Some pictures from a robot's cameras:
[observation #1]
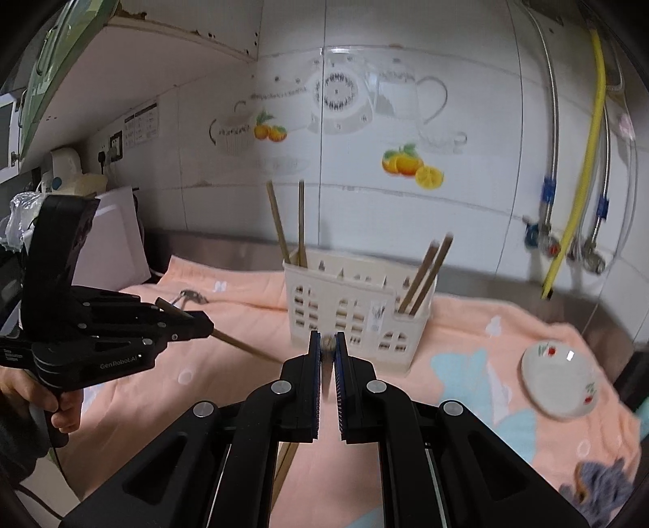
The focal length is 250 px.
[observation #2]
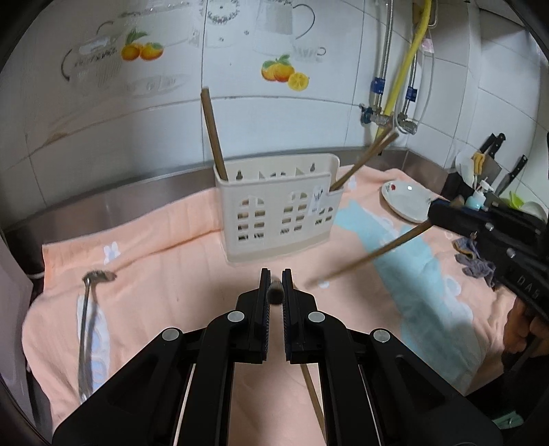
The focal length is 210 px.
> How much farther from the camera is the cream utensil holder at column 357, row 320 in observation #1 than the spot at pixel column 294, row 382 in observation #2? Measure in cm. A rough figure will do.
12 cm
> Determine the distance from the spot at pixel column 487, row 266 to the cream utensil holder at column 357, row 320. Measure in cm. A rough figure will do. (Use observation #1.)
approximately 26 cm
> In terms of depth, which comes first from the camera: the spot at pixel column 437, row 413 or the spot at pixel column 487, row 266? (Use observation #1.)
the spot at pixel column 437, row 413
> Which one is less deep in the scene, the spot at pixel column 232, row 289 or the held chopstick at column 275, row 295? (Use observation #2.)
the held chopstick at column 275, row 295
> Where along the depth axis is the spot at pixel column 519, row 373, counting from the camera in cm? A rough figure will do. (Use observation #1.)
approximately 30 cm
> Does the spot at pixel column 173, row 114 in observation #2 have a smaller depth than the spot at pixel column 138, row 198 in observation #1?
yes
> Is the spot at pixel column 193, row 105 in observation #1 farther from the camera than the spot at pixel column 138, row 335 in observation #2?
yes
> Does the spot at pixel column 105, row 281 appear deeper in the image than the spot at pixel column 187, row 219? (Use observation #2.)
no
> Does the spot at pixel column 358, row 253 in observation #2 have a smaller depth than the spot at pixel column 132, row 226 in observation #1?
yes
